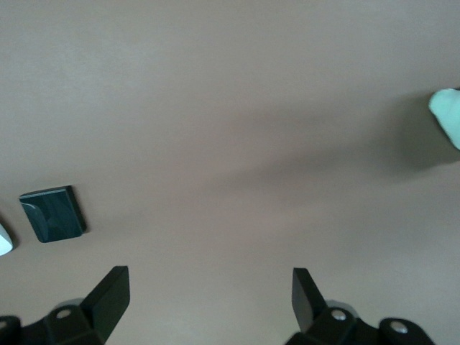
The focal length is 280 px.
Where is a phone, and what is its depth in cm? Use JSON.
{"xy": [53, 213], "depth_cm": 42.7}
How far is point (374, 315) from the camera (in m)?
0.561
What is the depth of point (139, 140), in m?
0.415
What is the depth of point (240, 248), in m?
0.487
